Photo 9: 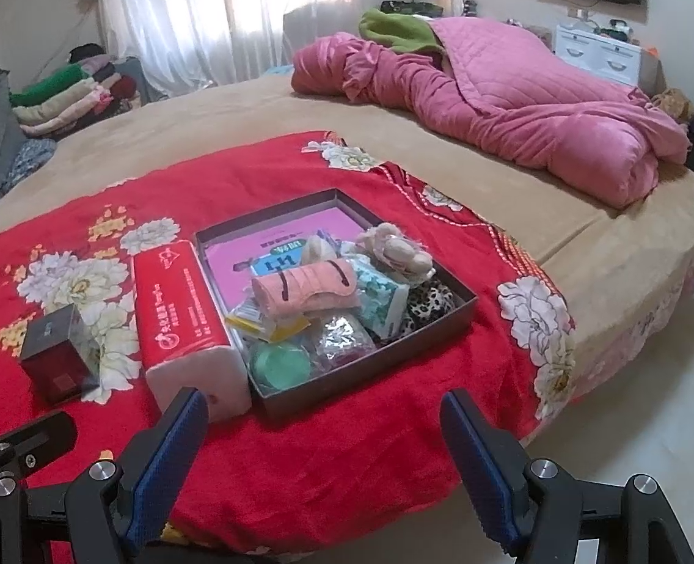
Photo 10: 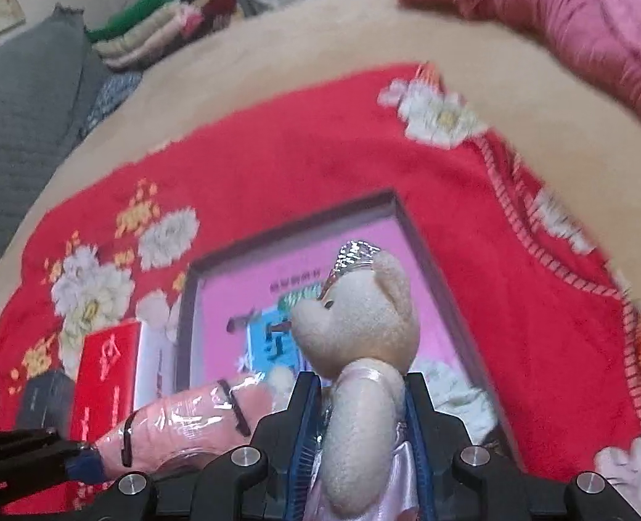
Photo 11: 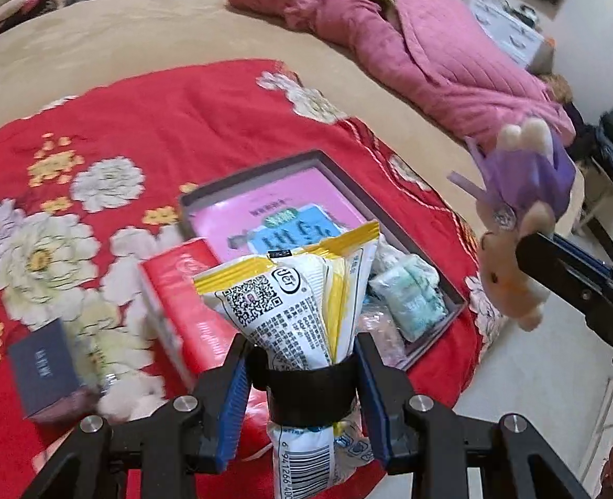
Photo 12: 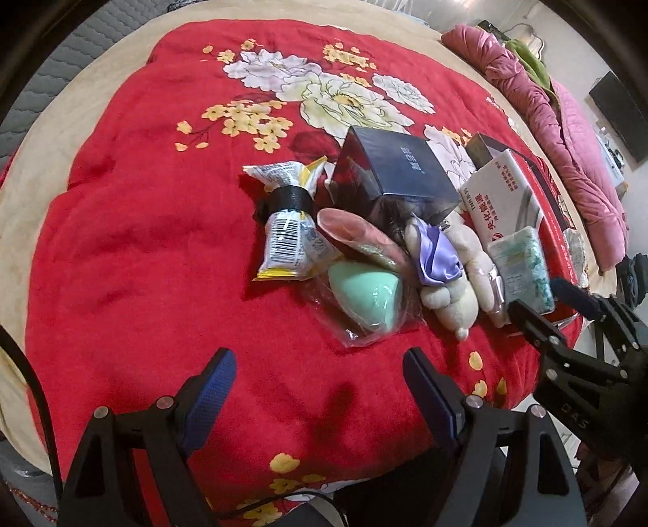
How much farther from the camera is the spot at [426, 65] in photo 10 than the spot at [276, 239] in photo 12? 17.2 inches.
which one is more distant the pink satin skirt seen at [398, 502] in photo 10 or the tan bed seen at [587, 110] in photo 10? The tan bed.
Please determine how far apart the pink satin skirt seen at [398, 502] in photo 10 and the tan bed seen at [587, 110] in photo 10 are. 21.6 inches.
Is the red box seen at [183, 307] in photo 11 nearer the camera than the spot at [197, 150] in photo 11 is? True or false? True.
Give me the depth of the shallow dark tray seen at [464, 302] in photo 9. 14.8 inches.
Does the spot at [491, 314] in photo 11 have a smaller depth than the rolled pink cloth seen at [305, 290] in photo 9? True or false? False.
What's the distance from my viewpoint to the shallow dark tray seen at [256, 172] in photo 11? 16.5 inches.
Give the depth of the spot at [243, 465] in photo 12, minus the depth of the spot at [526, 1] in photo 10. -16.5 inches.
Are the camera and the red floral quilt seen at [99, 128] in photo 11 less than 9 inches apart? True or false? False.
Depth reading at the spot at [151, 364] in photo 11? 10.8 inches.
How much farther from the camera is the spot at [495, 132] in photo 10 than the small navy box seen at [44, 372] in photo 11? 7.1 inches.
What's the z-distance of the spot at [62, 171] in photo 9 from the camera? 37.5 inches.
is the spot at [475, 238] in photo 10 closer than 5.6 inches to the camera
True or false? False.
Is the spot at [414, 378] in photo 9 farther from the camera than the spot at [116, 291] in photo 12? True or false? True.
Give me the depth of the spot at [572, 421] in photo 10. 7.5 inches.
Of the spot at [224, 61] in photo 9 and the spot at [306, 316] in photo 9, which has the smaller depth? The spot at [306, 316] in photo 9.
